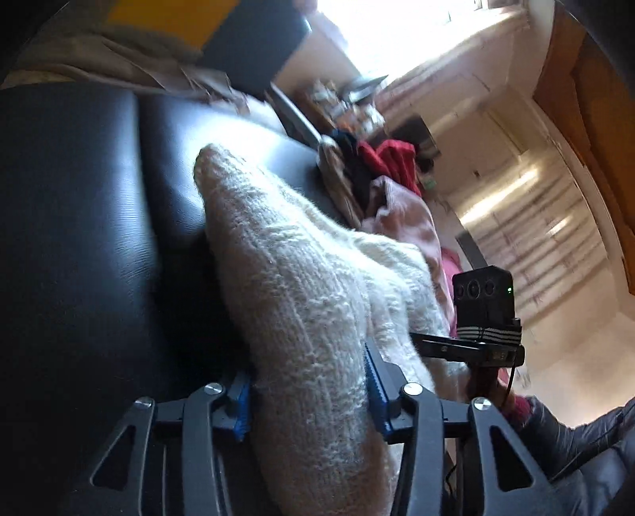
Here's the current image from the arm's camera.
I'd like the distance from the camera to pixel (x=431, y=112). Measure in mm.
1811 mm
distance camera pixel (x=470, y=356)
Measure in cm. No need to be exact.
18 cm
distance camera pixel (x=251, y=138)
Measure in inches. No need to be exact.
15 in
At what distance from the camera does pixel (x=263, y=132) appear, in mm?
422 mm
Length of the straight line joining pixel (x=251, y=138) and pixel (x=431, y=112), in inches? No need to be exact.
94 in
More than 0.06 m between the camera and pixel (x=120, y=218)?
yep
